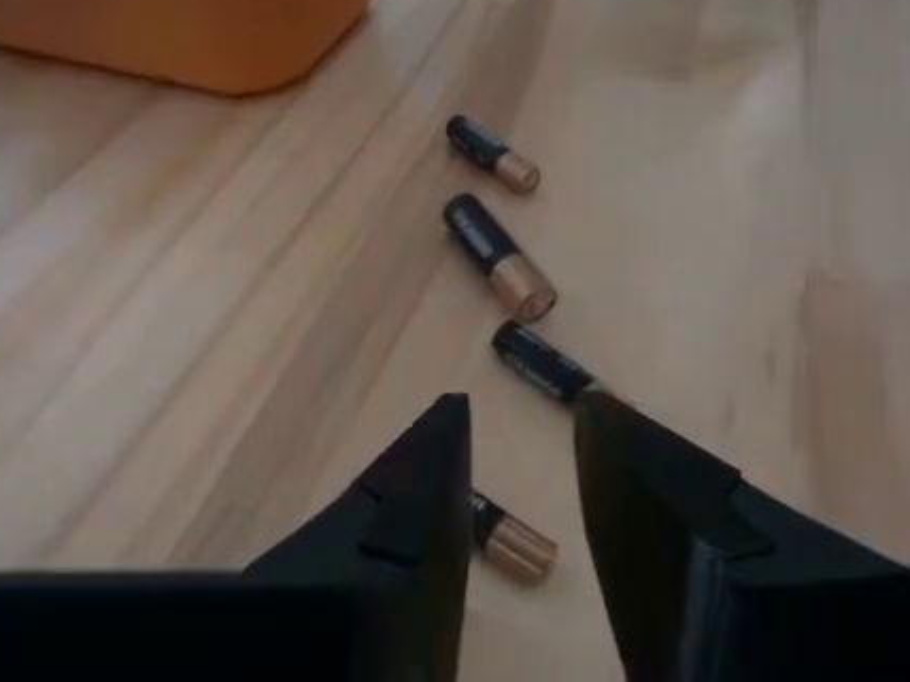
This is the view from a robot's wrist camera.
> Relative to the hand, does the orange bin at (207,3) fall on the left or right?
The answer is left.
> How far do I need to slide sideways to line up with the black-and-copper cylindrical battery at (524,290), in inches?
That's 0.4 inches to the right.
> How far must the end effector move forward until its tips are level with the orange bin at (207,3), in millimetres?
171 millimetres more.
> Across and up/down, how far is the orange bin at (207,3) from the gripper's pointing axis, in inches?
The gripper should go 3.9 inches to the left and 2.9 inches up.
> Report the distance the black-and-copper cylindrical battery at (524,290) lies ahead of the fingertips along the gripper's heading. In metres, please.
0.092 metres.
